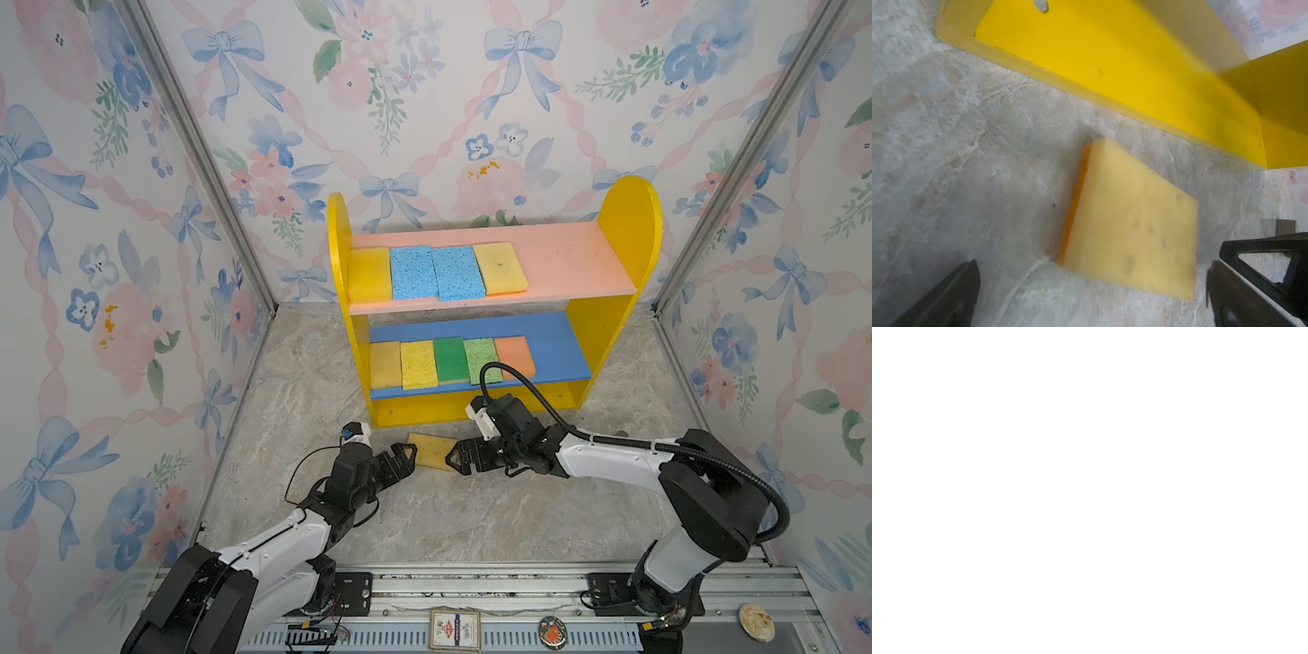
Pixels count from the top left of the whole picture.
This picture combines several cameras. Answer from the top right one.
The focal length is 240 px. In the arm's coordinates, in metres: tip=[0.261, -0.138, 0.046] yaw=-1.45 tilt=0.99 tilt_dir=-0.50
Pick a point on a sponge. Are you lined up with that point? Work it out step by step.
Sponge: pixel (1134, 232)
Spot straight below the gripper: (1040, 262)
Offset right in the image ≈ 0.050 m
Offset up in the image ≈ 0.012 m
Image right, in the arm's axes = (cos(yaw), sin(yaw)) = (cos(-1.45), sin(-1.45)) = (0.121, -0.993)
Image up, in the arm's axes = (-sin(yaw), cos(yaw)) = (0.993, 0.121)
Move = offset right * image right + offset up * image up = 0.050 * (0.121, -0.993) + 0.012 * (0.993, 0.121) = (0.018, -0.048) m
New position = tip + move = (0.261, -0.138) + (0.018, -0.048) = (0.279, -0.186) m
Distance to move = sqrt(0.018^2 + (-0.048)^2) = 0.051 m
Lined up (within 0.02 m)? 0.051 >= 0.02, so no
